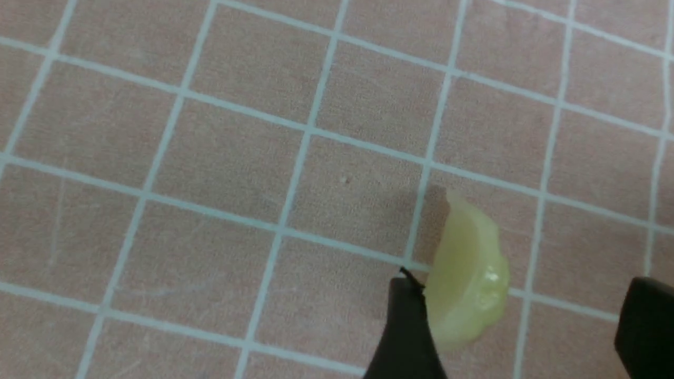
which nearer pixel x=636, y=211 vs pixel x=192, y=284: pixel x=192, y=284
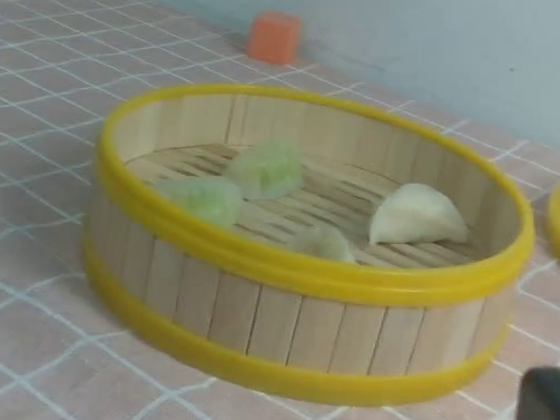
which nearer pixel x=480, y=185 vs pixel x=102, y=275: pixel x=102, y=275
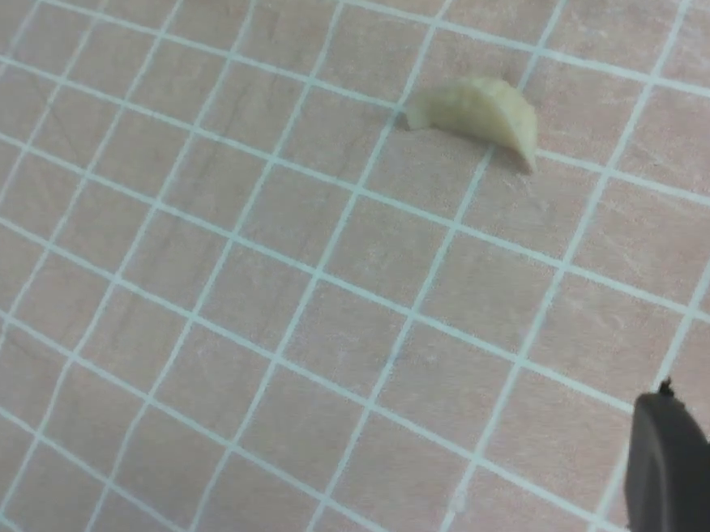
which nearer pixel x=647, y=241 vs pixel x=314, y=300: pixel x=647, y=241
